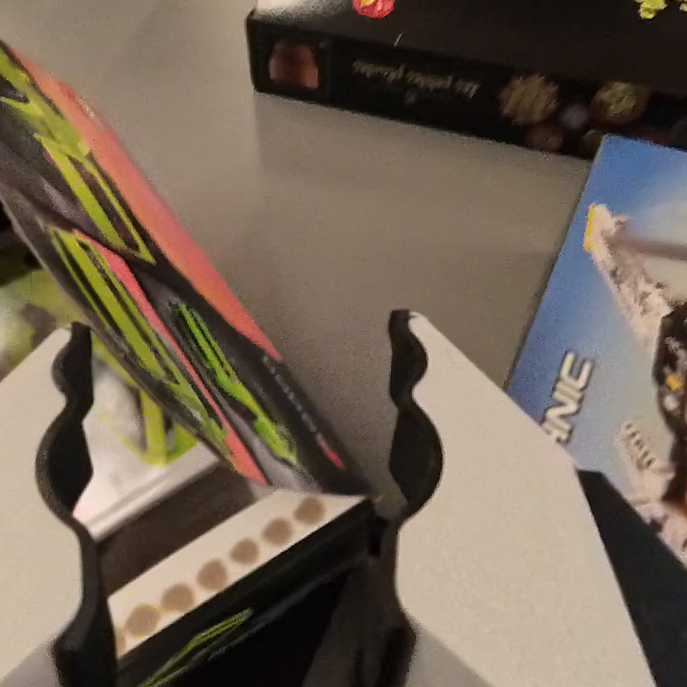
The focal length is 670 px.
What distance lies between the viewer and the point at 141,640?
216mm

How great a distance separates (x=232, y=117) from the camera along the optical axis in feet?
1.611

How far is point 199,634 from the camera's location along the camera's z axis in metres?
0.237

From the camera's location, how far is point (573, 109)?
1.456 feet

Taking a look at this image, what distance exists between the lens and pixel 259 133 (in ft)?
1.581

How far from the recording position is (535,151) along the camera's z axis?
474 mm

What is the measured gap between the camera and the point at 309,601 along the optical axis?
315 mm

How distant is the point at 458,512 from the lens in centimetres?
8.7

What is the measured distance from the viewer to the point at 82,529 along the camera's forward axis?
0.251 ft
